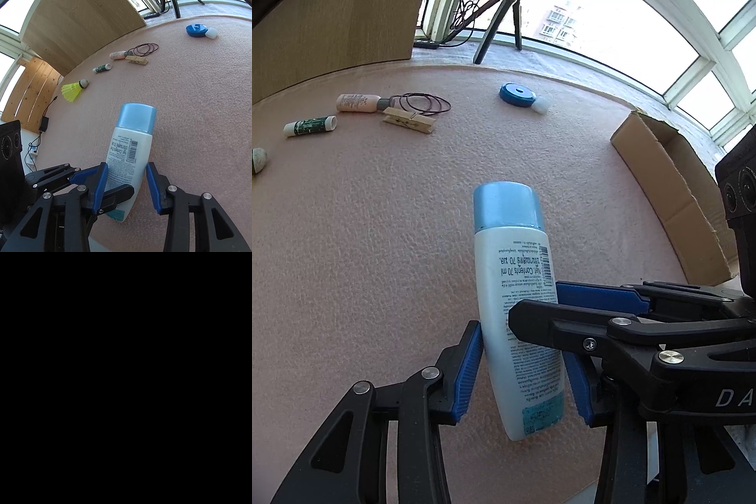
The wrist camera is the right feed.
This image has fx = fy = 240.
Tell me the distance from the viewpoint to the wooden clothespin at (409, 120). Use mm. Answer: 195 millimetres
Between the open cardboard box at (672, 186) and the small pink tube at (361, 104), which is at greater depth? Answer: The open cardboard box
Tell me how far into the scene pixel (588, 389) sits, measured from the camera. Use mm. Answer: 66 millimetres
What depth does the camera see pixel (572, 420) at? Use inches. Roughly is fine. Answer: 5 inches
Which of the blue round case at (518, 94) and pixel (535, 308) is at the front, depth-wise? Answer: Pixel (535, 308)
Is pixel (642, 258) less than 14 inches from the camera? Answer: Yes
